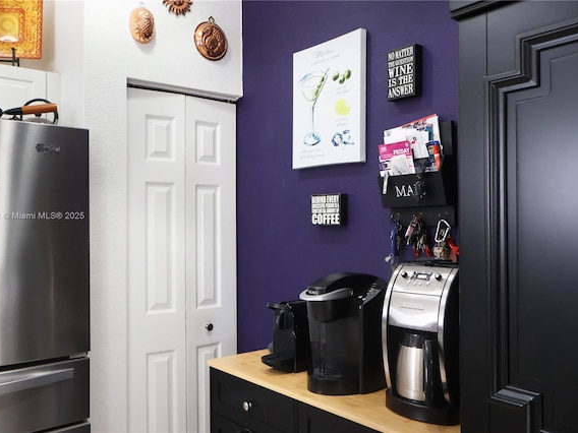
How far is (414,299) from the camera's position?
1675 mm

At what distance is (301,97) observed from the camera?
2.62m

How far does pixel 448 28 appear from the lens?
2021mm

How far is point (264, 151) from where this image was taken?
2897 millimetres

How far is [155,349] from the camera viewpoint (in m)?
2.76

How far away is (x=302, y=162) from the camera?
2.60 metres

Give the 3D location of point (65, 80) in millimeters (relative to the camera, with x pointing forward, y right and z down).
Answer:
(2633, -1060, -644)

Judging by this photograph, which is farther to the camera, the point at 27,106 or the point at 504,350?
the point at 27,106

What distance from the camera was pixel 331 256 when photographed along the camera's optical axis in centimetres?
250

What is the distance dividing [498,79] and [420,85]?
2.72ft

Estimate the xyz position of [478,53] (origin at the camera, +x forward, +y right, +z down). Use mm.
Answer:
(1352, 457, -393)

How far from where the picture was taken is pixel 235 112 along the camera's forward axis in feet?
10.2

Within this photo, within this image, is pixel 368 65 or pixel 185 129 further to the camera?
pixel 185 129

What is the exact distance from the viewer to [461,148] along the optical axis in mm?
1395

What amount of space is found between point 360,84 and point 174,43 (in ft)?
3.46

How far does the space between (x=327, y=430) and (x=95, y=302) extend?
1.28 m

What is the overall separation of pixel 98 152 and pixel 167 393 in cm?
125

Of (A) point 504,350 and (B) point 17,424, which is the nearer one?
(A) point 504,350

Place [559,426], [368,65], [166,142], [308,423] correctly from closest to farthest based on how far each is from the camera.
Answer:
[559,426], [308,423], [368,65], [166,142]

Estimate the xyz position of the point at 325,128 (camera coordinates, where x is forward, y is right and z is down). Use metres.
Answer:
(2.49, 0.16, -0.39)

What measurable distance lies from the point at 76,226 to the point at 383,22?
4.96 feet

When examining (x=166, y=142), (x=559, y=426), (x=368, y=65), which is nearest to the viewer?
(x=559, y=426)

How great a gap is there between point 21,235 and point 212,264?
1.06m
